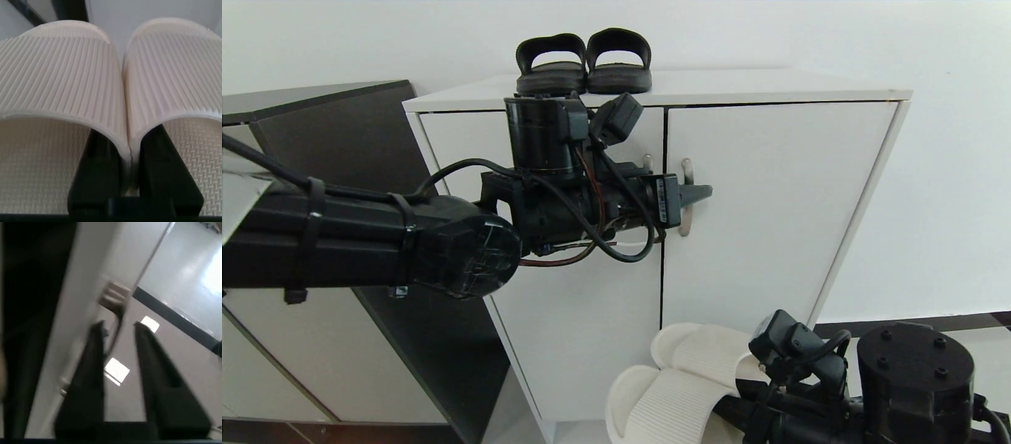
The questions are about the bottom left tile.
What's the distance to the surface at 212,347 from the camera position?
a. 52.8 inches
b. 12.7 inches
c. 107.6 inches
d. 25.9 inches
a
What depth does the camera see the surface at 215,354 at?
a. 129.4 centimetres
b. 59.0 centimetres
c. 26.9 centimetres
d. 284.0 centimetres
a
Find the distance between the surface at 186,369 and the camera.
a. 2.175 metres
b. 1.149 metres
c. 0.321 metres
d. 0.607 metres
b
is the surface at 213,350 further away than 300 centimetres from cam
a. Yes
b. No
b
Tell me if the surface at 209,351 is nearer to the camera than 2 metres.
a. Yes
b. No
a
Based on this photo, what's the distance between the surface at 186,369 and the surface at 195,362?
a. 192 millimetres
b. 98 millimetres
b
